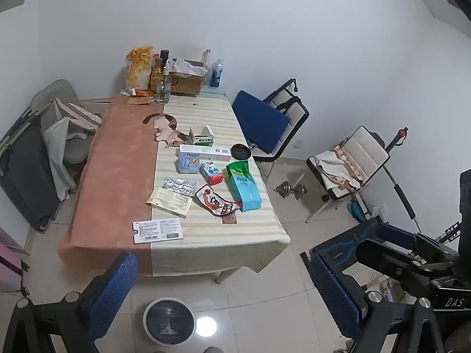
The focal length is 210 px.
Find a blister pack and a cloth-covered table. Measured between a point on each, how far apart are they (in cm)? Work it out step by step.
Blister pack: pixel (179, 186), depth ≈ 73.5 cm
Cloth-covered table: pixel (114, 179), depth ≈ 68.6 cm
Difference in the image plane ≈ 24.3 cm
Depth difference = 73.5 − 68.6 = 4.9 cm
Straight-line distance = √(difference in the image plane² + depth difference²) = √(24.3² + 4.9²) = 24.8 cm
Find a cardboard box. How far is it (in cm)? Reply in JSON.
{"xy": [186, 79], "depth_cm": 105.8}
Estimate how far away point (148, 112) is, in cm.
99.2
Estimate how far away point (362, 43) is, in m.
1.049
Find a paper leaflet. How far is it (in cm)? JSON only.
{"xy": [170, 201], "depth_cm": 67.1}
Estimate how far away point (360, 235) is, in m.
1.599
